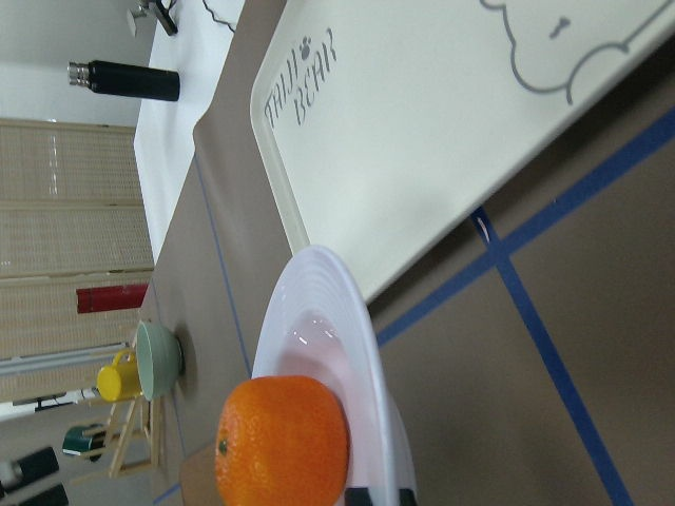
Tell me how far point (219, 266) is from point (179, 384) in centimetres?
33.6

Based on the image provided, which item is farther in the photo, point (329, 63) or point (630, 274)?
point (329, 63)

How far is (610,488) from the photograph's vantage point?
0.224 m

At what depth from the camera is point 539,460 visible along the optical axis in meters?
0.255

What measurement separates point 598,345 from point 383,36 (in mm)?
240

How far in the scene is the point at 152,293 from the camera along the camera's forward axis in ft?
3.387

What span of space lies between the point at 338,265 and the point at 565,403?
14.5 cm

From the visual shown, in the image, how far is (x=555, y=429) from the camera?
0.246 metres

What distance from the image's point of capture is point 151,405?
3.378ft

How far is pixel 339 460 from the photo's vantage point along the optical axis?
18.0cm

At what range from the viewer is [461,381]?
0.979ft

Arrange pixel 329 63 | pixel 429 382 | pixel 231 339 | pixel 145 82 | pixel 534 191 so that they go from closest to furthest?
pixel 534 191
pixel 429 382
pixel 329 63
pixel 231 339
pixel 145 82

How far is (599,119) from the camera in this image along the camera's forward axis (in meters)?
0.218

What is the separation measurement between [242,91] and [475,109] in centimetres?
35.4

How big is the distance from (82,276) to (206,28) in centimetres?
128.8

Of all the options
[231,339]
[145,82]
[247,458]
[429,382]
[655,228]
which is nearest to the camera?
[247,458]

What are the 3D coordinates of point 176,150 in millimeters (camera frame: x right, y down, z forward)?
(-399, -249, 1200)

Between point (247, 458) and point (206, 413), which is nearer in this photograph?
point (247, 458)

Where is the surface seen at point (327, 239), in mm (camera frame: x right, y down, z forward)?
(-10, -10, 415)

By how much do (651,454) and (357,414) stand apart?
131 mm

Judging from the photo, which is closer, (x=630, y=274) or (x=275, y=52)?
(x=630, y=274)

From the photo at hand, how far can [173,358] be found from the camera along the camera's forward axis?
0.828 metres

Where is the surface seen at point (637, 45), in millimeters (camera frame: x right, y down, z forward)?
(123, -85, 200)
